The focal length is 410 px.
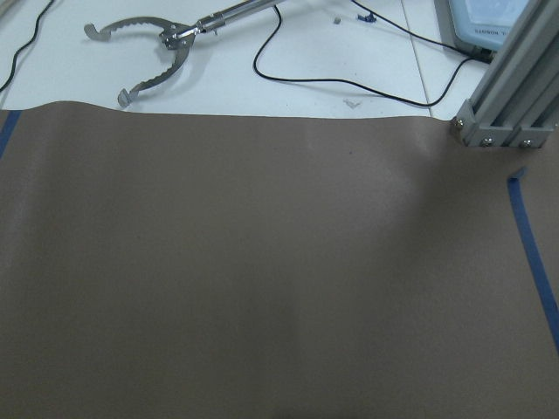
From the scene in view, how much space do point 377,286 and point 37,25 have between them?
1.918 feet

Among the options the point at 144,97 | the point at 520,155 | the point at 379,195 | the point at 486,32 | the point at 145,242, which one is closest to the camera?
the point at 145,242

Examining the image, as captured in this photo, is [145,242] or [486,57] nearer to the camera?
[145,242]

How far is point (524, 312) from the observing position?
0.269 metres

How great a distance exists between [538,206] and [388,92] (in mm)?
262

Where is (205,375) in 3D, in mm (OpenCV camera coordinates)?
(-44, 97, 240)

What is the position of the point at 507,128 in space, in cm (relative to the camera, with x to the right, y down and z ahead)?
(17.8, -6.5, 31.8)

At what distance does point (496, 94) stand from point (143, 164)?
0.878 ft

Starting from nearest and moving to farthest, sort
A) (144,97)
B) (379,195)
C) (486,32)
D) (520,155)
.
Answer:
(379,195) → (520,155) → (144,97) → (486,32)

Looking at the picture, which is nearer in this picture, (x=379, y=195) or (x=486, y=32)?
(x=379, y=195)

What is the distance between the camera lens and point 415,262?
0.284 meters

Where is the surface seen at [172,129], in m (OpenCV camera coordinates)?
(-0.089, -0.068, 0.335)

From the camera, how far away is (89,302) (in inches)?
10.20

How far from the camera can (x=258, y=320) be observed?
25.8 cm

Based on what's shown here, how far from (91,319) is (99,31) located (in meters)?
0.451

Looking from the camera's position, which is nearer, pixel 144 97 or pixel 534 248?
pixel 534 248

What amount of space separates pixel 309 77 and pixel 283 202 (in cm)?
28.5

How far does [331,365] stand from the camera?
0.247 meters

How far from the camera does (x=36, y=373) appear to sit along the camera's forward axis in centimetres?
23.6

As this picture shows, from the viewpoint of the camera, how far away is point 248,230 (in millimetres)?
291

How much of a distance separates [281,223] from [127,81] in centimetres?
34.0

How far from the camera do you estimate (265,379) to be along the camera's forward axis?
241 mm

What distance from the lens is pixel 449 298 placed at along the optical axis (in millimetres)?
272
